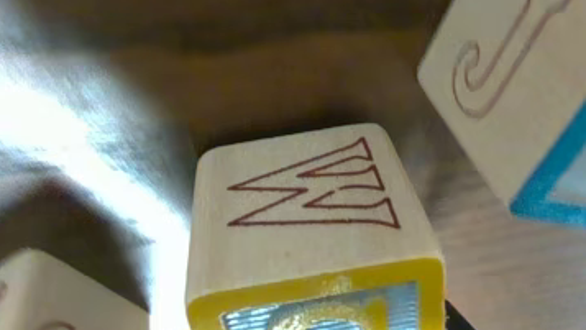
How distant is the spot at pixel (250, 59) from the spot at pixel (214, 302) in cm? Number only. 3.4
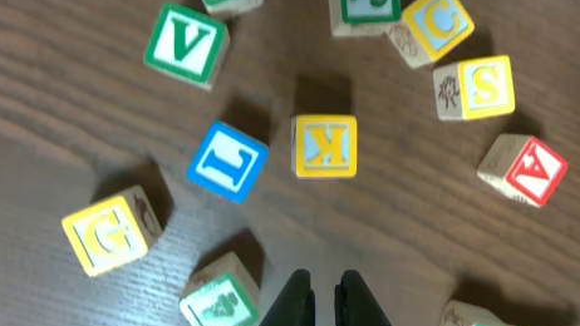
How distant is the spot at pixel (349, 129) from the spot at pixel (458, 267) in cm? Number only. 11.8
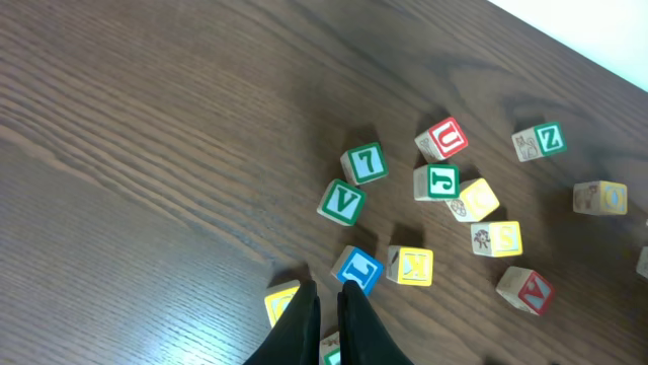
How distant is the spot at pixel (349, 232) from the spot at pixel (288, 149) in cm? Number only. 9.5
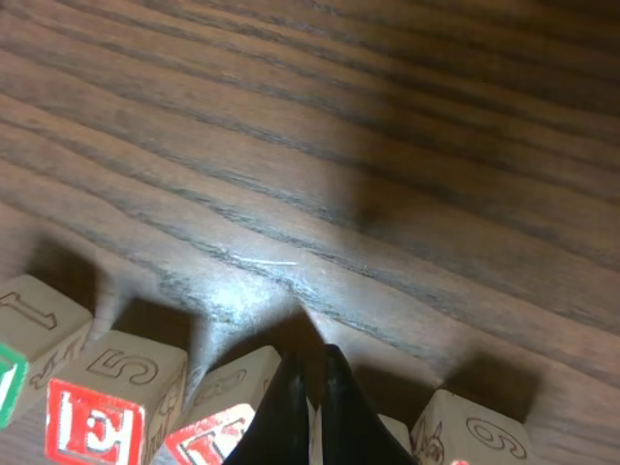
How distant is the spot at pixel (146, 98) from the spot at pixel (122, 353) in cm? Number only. 8.0
